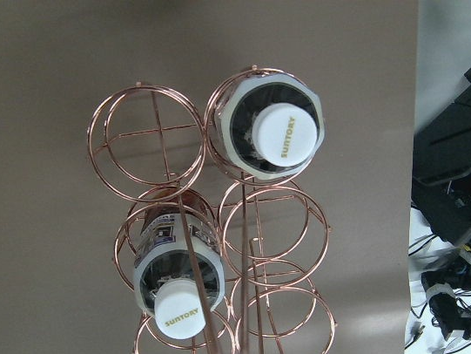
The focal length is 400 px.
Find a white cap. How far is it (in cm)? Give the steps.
Location: (284, 130)
Opposite edges: (255, 120), (313, 149)
Apparent span = √((313 - 255)² + (149 - 120)²) = 65 px
Real span ≈ 3.8 cm
Depth = focal length · real span / apparent span = 400 · 3.8 / 65 = 23.4 cm
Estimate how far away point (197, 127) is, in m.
0.448
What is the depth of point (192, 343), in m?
0.552
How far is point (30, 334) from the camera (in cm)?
53.8
